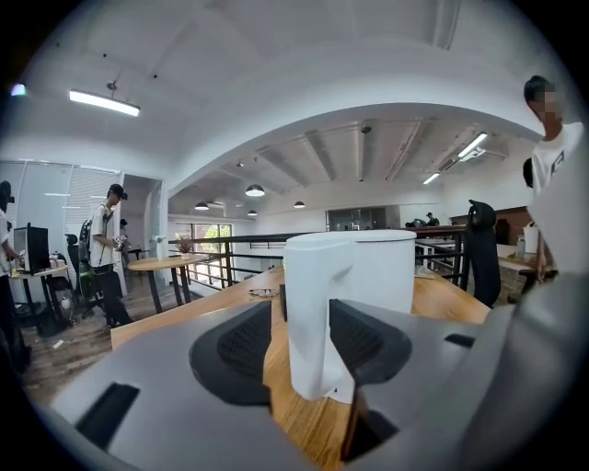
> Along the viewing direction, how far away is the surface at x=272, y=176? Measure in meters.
The surface at x=272, y=176 is at a depth of 5.37 meters.
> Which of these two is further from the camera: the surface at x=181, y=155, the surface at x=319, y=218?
Comparing the surface at x=319, y=218 and the surface at x=181, y=155, the more distant object is the surface at x=319, y=218.
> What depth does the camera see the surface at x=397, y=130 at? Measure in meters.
The camera is separated from the surface at x=397, y=130 by 2.63 meters.
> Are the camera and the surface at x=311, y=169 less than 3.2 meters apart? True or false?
False
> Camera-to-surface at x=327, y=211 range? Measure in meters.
The range from the camera to the surface at x=327, y=211 is 6.16 meters.
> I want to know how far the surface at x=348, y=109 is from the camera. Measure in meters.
In camera coordinates, the surface at x=348, y=109 has a depth of 1.03 meters.
